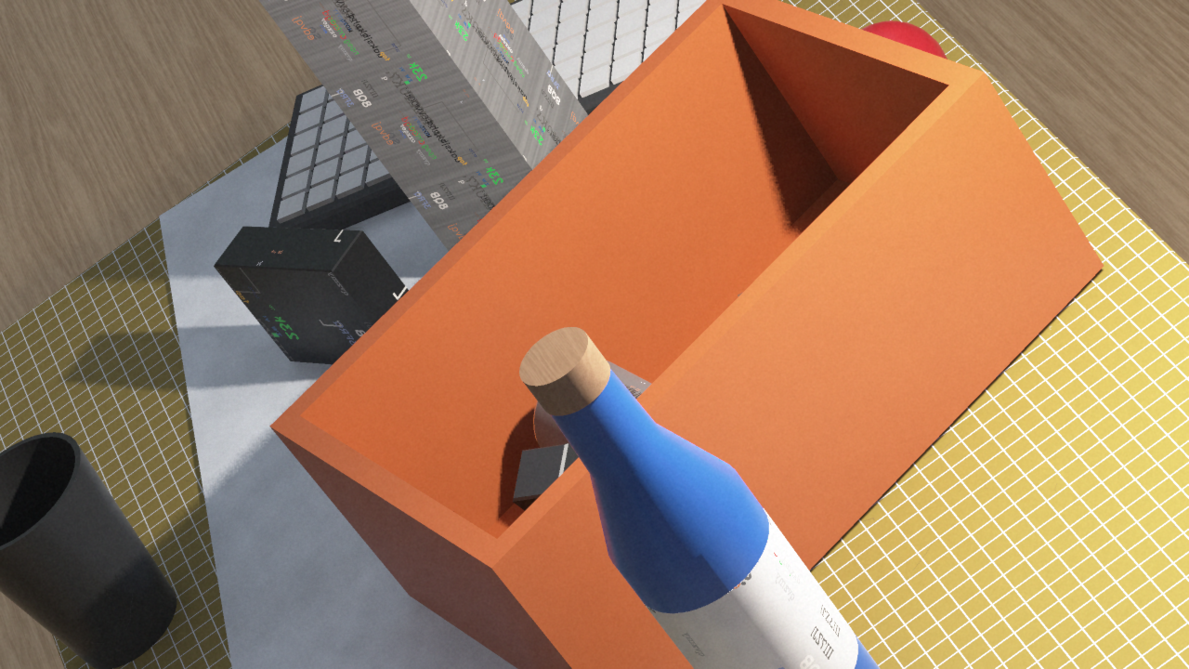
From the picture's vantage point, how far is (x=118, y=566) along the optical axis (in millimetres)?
1805

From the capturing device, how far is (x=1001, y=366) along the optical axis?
1.63 metres

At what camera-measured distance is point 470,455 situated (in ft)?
5.67

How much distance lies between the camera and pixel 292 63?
11.713 ft

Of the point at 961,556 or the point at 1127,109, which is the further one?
the point at 1127,109

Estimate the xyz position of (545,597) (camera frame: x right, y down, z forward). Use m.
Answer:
(-0.020, 0.109, 1.537)

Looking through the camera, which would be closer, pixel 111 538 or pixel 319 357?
pixel 111 538

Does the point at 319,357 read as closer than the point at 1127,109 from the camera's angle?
Yes

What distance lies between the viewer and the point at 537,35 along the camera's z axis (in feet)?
6.61

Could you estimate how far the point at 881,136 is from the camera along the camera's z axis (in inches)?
67.09

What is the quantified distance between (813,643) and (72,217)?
7.228 ft

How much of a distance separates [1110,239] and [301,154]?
0.56m

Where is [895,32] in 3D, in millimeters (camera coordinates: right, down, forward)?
(143, -144, 1772)

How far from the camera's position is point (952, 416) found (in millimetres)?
1627

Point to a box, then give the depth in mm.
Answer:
[310,287], 1865 mm

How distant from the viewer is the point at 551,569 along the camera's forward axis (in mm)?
1535

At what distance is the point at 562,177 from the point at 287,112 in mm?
1819

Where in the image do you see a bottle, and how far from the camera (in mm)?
(686, 527), 1426 mm

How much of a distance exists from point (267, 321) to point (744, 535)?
0.54m
